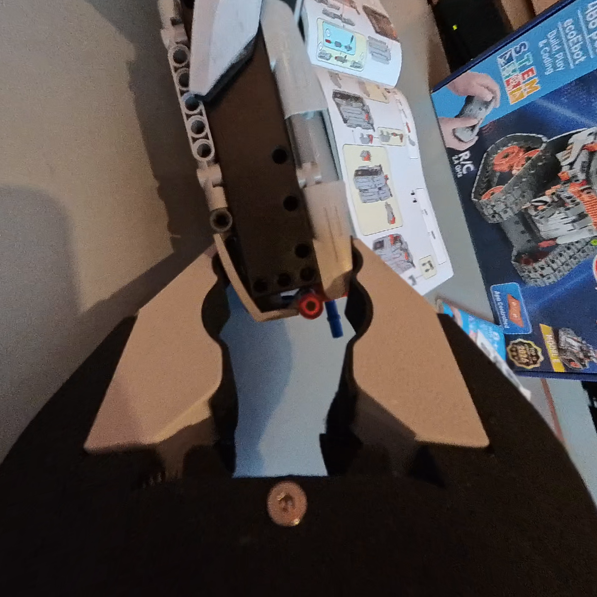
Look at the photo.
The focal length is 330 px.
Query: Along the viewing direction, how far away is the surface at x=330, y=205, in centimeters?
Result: 10.8cm
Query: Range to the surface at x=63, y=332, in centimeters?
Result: 11.6cm
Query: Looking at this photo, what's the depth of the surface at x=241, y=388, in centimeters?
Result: 15.9cm
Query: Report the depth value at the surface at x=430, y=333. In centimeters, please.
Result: 8.8cm
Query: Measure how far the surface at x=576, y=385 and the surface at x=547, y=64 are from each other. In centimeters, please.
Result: 46.0cm
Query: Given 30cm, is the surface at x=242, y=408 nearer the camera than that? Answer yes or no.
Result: Yes
